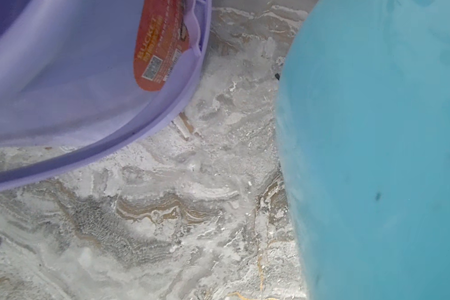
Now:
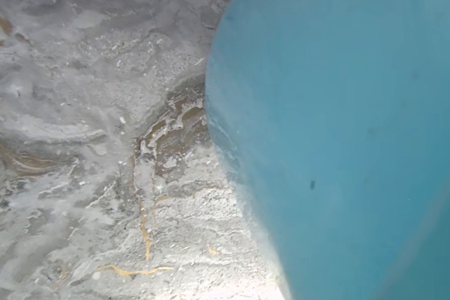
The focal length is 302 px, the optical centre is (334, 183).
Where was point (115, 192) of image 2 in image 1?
[242, 236]
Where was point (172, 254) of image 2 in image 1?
[278, 288]
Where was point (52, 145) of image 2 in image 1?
[208, 202]
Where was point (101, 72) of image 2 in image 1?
[239, 151]
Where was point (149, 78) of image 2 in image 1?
[268, 153]
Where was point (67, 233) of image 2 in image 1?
[211, 265]
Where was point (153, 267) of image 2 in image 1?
[265, 297]
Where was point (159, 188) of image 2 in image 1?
[271, 233]
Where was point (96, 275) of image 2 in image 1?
[226, 299]
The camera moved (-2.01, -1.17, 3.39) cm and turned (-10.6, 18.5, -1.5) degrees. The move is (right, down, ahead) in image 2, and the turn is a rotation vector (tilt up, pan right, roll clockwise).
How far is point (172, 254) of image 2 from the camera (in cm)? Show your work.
Same point in image 1: (278, 288)
Lens distortion: small, but non-square pixels can throw off triangulation
Depth ≈ 21.5 cm
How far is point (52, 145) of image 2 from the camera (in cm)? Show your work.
Same point in image 1: (208, 202)
Lens distortion: small
With the camera's turn undone = (208, 202) rotated by (10.6, -18.5, 1.5) degrees = (69, 138)
Shift in x = 69 − 52 = 17 px
Pixels from centre = 69 − 334 = -265 px
Depth = (focal length × move right − pixels from centre × move ahead) ÷ shift = (302 × (-2.01) − (-265) × 3.39) ÷ 17 = (-607.02 − (-898.35)) ÷ 17 = 291.33 ÷ 17 = 17.1 cm
